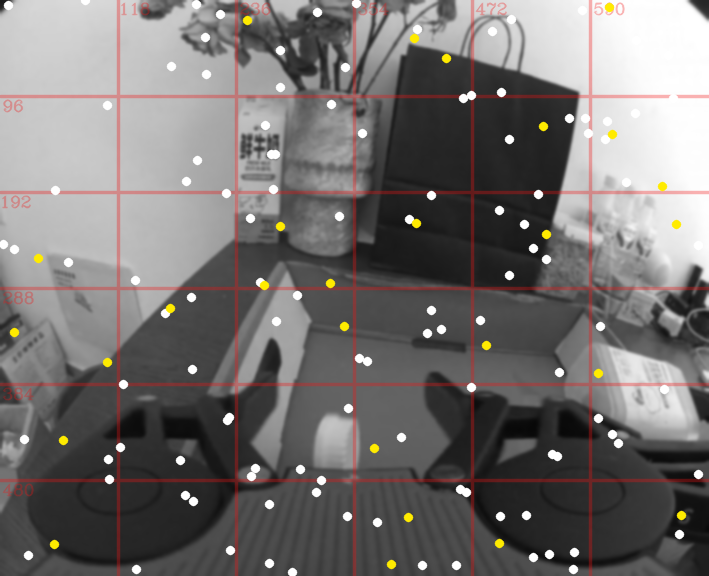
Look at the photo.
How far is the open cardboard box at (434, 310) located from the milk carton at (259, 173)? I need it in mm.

approximately 331 millimetres

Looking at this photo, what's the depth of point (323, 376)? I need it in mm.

approximately 280 millimetres

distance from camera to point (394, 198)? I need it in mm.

approximately 444 millimetres

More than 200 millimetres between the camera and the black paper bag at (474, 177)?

yes

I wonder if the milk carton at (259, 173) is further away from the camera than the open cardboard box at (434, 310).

yes

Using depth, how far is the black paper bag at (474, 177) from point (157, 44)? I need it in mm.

approximately 661 millimetres

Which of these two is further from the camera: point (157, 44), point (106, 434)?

point (157, 44)

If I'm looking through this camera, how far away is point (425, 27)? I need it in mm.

approximately 392 millimetres

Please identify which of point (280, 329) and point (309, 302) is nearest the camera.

point (280, 329)

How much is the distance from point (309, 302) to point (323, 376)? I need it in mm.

approximately 77 millimetres

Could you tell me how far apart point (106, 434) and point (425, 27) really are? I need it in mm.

approximately 601 millimetres

